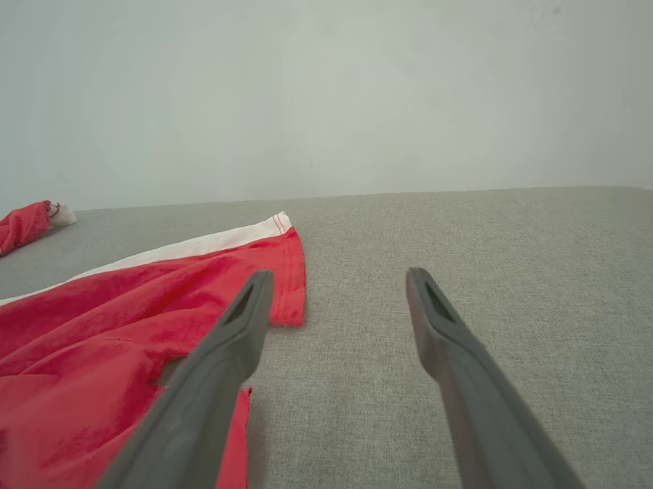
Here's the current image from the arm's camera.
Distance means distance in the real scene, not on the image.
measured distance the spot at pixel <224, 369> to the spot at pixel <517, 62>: 60.7 centimetres
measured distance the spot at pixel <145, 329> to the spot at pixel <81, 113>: 64.7 centimetres
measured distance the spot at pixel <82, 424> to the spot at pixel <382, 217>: 30.1 centimetres
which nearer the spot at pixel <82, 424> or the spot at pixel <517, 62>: the spot at pixel <82, 424>
